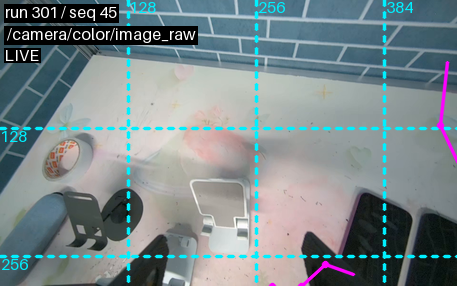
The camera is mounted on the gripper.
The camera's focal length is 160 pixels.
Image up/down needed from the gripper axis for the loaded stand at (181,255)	Down
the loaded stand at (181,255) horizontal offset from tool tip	8 cm left
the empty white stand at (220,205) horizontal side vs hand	Left
